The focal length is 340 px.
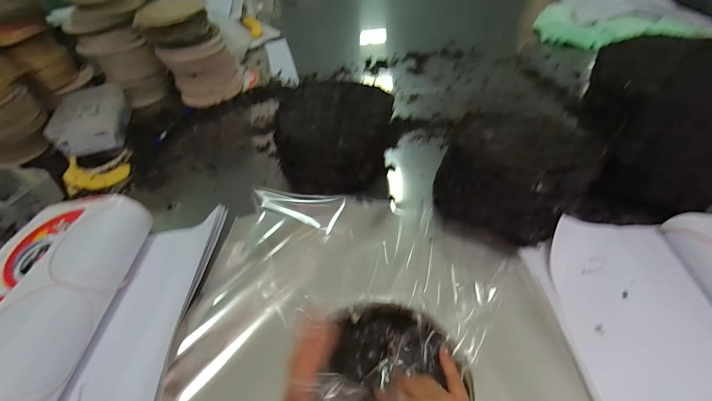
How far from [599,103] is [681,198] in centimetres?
18.8

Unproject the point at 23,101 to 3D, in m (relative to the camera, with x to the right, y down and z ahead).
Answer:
(-0.599, -0.179, 0.617)

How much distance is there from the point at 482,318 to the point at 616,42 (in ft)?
1.596

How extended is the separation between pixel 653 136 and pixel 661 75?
78mm

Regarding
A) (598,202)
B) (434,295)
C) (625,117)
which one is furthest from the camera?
(598,202)

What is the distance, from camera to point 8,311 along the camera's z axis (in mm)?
399

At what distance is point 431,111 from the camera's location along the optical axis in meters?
0.787

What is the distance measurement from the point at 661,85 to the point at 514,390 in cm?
42.7

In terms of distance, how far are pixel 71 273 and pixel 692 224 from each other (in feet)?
2.742

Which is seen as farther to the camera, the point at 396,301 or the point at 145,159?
the point at 145,159

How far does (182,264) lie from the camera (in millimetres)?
502

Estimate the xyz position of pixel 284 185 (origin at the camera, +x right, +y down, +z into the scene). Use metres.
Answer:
(-0.137, -0.028, 0.655)

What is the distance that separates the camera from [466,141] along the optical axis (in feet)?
1.635

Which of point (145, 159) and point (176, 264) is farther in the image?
point (145, 159)

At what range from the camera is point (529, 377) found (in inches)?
15.10

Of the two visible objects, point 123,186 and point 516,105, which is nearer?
point 123,186

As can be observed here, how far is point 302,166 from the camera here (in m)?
0.576

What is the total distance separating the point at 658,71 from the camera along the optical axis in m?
0.452

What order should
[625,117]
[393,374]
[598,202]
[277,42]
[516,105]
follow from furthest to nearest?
[277,42], [516,105], [598,202], [625,117], [393,374]

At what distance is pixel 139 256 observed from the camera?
1.714 feet

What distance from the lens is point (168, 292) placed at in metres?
0.477

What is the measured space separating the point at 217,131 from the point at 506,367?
70.0 cm

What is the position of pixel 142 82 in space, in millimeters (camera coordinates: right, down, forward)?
(-499, -275, 800)
